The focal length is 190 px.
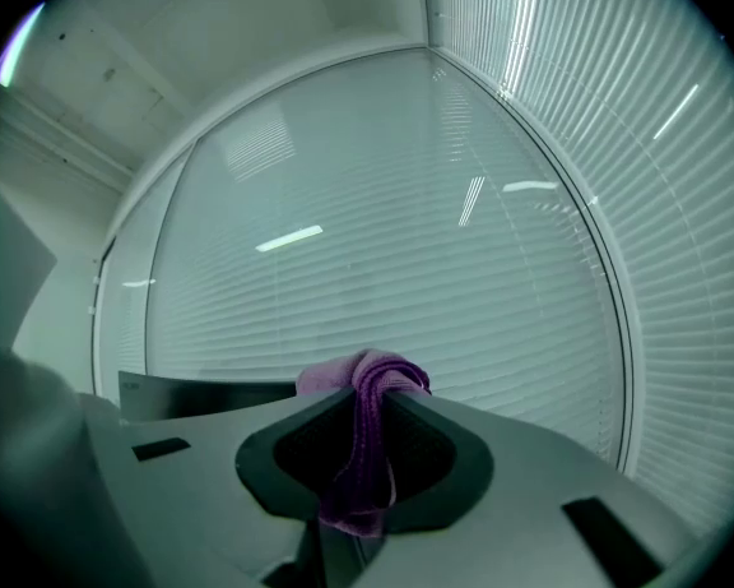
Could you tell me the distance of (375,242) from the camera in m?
0.309

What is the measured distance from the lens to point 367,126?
0.378 meters

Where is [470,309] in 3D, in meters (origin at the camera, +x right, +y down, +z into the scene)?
(0.149, 0.022, 0.255)

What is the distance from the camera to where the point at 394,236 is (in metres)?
0.303

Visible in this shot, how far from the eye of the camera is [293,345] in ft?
1.012

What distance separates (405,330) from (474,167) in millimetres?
326

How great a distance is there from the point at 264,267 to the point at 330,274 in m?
0.151

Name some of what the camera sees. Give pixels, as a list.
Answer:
- cloth (363, 439)

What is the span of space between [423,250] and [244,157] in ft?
2.115

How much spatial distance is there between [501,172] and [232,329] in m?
0.611

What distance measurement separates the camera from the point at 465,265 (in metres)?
0.267

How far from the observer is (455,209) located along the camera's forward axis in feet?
0.943

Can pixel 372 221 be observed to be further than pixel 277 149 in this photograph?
No

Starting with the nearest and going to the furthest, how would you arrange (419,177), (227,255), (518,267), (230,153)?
1. (518,267)
2. (419,177)
3. (227,255)
4. (230,153)

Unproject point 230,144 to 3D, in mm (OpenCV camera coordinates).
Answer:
(-542, -582, 548)

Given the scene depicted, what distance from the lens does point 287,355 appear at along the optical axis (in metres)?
0.308

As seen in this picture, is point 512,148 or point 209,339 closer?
point 512,148

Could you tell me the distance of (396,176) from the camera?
1.072 ft
